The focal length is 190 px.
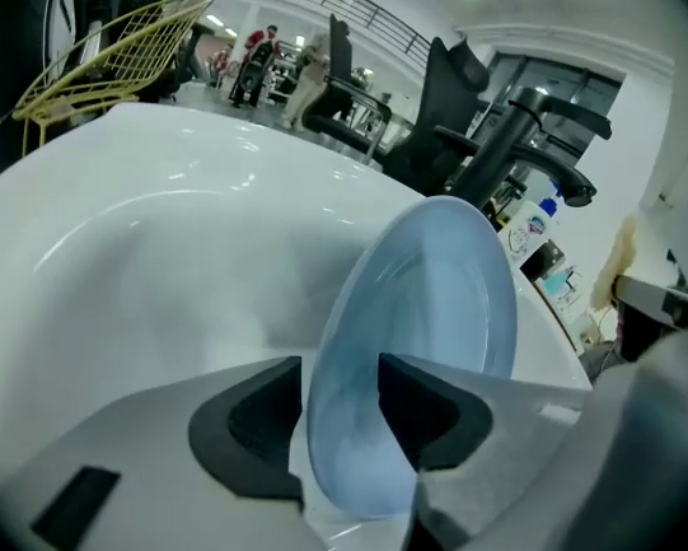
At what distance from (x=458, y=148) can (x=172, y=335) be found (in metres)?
0.680

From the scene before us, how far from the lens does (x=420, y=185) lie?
589 millimetres

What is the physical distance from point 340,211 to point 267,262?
0.066 metres

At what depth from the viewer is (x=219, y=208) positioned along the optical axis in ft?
0.290

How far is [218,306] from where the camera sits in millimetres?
85

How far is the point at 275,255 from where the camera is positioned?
0.346 ft

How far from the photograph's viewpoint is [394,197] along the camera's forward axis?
0.601ft

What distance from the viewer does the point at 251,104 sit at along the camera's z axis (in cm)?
223.7

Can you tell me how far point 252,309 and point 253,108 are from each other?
11.405 feet

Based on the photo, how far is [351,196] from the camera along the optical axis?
15.0 cm

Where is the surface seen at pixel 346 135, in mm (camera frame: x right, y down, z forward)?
(15, -660, 774)

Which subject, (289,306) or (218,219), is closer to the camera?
(218,219)

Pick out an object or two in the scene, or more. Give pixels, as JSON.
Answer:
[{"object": "plate", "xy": [426, 300]}]

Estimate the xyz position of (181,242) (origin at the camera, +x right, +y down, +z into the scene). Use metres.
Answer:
(-0.076, -0.014, 0.073)

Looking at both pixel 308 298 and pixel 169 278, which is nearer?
pixel 169 278

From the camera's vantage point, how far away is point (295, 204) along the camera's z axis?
119mm

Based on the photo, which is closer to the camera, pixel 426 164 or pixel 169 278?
pixel 169 278

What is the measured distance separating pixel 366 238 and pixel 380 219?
29 millimetres
